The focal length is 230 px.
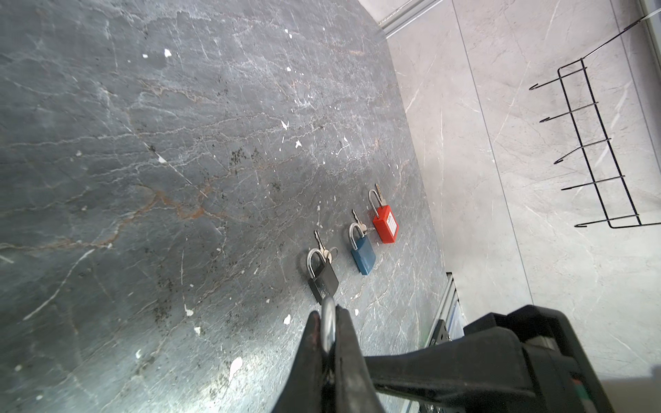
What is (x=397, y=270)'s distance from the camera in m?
0.404

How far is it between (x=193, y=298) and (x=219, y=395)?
61 millimetres

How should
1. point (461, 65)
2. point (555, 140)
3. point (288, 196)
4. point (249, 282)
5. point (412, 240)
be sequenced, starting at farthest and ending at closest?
point (461, 65) > point (555, 140) > point (412, 240) > point (288, 196) > point (249, 282)

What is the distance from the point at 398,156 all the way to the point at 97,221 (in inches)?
20.28

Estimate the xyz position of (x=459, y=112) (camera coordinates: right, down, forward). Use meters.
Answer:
(0.361, -0.218, 0.648)

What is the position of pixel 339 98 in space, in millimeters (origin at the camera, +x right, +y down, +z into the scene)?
(15, -144, 368)

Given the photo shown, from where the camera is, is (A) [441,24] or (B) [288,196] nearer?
(B) [288,196]

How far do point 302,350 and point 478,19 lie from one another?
2.663 ft

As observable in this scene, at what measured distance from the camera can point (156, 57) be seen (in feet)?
0.535

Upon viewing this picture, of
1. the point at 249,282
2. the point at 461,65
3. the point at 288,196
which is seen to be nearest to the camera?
the point at 249,282

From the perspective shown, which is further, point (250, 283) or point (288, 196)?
point (288, 196)

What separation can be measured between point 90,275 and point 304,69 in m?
0.285

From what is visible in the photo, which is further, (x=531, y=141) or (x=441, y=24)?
(x=441, y=24)

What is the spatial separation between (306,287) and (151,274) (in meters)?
0.131

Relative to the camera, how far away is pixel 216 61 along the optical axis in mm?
201

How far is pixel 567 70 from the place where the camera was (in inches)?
20.25

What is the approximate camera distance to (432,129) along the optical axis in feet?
2.266

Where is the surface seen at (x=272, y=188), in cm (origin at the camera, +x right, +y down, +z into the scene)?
(-5.5, -0.7, 22.1)

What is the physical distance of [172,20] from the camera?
0.178 metres

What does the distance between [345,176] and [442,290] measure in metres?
0.458

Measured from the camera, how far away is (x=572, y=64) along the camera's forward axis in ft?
1.675

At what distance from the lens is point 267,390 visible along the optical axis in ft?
0.577

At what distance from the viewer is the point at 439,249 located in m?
0.659
